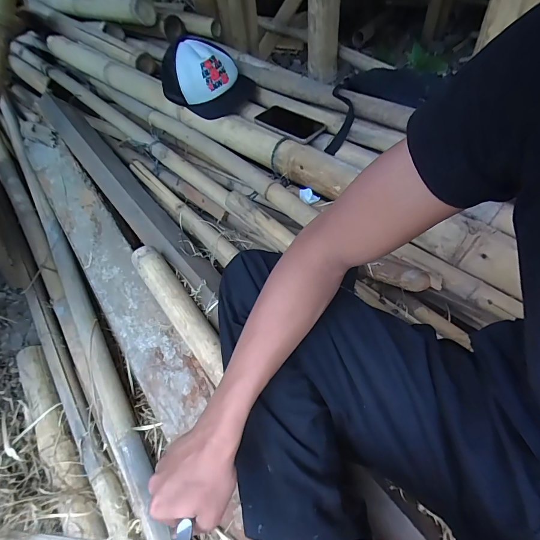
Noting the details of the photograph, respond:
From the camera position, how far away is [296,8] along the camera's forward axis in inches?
48.40

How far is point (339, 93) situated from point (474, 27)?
181.0cm

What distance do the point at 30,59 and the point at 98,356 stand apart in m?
1.291

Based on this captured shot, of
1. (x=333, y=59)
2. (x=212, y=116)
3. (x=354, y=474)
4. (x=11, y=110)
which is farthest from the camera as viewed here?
(x=11, y=110)

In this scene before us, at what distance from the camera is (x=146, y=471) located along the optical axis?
51.3cm

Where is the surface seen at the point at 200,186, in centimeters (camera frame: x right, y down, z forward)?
(-16.4, -19.8, 79.7)

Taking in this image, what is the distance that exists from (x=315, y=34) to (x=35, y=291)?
0.921m

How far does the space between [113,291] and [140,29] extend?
935mm

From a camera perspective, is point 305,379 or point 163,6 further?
point 163,6

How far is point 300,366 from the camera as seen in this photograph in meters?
0.418

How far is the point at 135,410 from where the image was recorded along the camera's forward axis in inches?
22.77

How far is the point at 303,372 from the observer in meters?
0.419

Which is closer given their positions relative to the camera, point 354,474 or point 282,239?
point 354,474

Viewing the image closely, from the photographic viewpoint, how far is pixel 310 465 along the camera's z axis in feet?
1.224

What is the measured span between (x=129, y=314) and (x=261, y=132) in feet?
1.596

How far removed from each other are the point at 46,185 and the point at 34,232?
5.19 inches

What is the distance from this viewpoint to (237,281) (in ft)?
1.454

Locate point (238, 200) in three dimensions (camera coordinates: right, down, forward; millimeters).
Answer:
(-63, -139, 675)

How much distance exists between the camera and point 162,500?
12.96 inches

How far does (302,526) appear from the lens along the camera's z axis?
36.3 cm

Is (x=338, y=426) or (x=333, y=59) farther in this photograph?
(x=333, y=59)

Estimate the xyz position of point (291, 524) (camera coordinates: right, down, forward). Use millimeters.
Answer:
(24, 282, 373)

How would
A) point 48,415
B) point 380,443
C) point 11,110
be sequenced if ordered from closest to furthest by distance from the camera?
point 380,443 → point 48,415 → point 11,110
